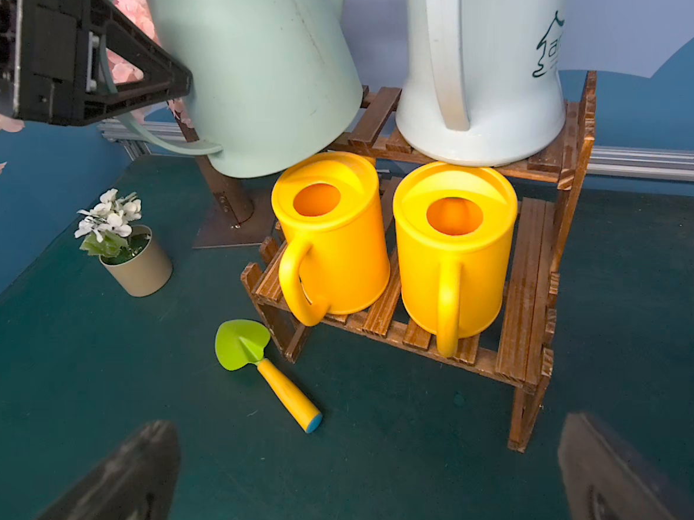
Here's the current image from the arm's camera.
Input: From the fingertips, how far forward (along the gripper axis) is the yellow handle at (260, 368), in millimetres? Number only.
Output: 318
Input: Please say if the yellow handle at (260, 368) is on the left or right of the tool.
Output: left
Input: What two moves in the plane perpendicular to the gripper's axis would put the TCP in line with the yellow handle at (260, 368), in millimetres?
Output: left by 118; down by 292
